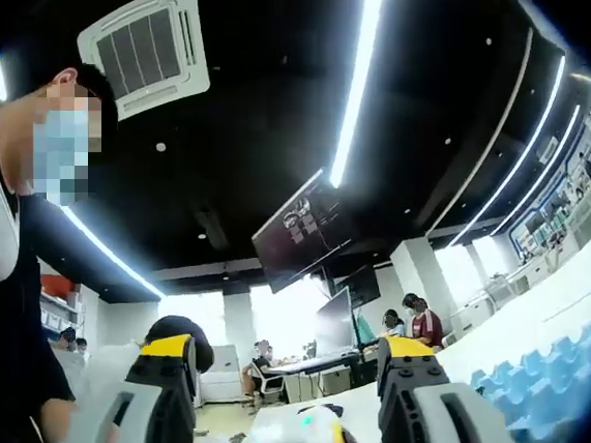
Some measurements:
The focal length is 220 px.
Work out how far the spot at [281, 389] is from the camera's viewpoint.

As far as I can tell, the spot at [281, 389] is 2.44 m from the camera.

How far is the spot at [445, 187] from me, looking through this camera?

In this image, the depth of the spot at [445, 187] is roughly 3.13 m.

the depth at the spot at [190, 263]?

The distance from the camera to the spot at [190, 263] is 3.44 m.

What depth does the camera see the spot at [164, 246] at?

In this image, the depth of the spot at [164, 246] is roughly 2.94 m.

As seen in the photo, which lies farther from the camera: the spot at [210, 214] or the spot at [411, 287]?

Between the spot at [210, 214] and the spot at [411, 287], the greater distance from the camera belongs to the spot at [411, 287].

What's the distance to the spot at [383, 260] from the camera position?

The range from the camera to the spot at [383, 260] is 4.70 m.

Quick check: how far is the spot at [210, 214] from the spot at [445, 187]?

The spot at [445, 187] lies at a distance from the spot at [210, 214] of about 3.78 m.

